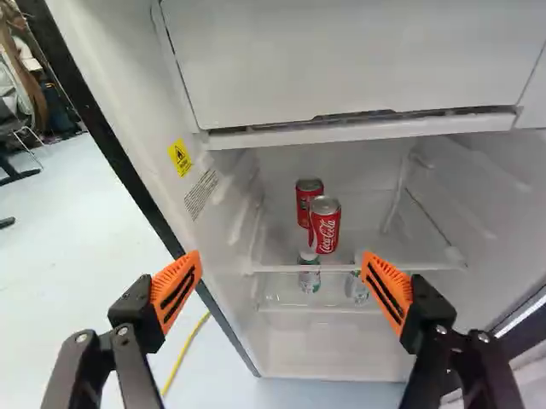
> What depth would a depth sensor at the camera report for the spot at <59, 345> in millimeters? Format: JSON
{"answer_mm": 675}
> What depth would a depth sensor at the camera report for the spot at <347, 179> in millimeters? Format: JSON
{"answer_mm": 553}
> What depth would a depth sensor at the camera report for the spot at <182, 275> in millimeters? Format: JSON
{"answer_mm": 147}
> What depth would a depth sensor at the camera report for the spot at <107, 216> in millimeters? Format: JSON
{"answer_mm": 1287}
> What depth would a depth sensor at the camera report for the spot at <112, 176> in millimeters? Format: JSON
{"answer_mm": 1762}
> What depth would a depth sensor at the camera report for the spot at <421, 68> in millimeters? Format: JSON
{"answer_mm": 181}
> Are the camera and the spot at <415, 126> separated by more than 400 millimeters? Format: JSON
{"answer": false}
> How far is the spot at <107, 216> from the spot at <59, 345> in millimeters? Format: JSON
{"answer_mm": 834}
